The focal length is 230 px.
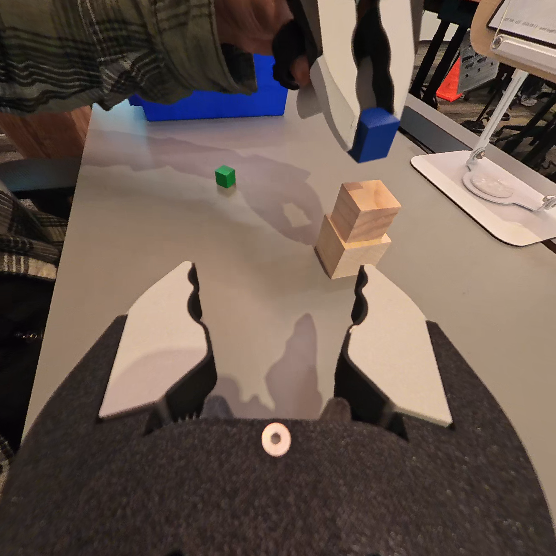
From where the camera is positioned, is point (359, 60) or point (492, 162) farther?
point (492, 162)

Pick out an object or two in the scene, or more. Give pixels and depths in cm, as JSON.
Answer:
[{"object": "table", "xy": [180, 240], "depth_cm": 27.2}]

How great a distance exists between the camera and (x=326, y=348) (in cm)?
21.2

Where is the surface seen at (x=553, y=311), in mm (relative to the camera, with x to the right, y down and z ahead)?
(302, 36, 255)

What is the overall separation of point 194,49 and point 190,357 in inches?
11.05

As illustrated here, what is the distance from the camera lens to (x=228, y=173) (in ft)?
1.053

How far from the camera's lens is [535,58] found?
10.39 inches

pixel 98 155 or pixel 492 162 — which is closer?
pixel 98 155

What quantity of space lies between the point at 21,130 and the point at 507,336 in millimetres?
1049

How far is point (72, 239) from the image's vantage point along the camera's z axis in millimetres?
259

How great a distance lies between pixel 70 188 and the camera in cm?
38.2

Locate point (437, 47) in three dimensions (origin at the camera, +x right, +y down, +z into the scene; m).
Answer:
(1.238, -1.789, 1.812)

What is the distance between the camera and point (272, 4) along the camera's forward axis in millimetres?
162

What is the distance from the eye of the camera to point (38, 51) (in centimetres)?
21.8

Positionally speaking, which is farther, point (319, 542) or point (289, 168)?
point (289, 168)

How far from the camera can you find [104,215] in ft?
0.932

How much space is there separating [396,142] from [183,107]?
41.1cm

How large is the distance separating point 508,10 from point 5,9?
0.536 meters
